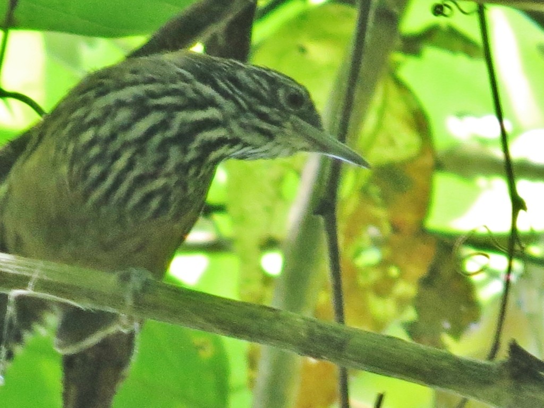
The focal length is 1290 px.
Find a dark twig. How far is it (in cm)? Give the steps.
Pixel: (510, 180)
Edge pixels: (480, 3), (494, 357)
Span in pixels = sqrt((494 - 480)**2 + (357 - 3)**2) = 354 px
Actual span ~ 7.3 cm
Distance from the camera = focal length * actual span / span in pixels = 1290 * 7.3 / 354 = 26.6 cm
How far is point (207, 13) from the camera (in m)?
0.287
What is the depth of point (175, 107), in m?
0.261
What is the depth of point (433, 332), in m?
0.301
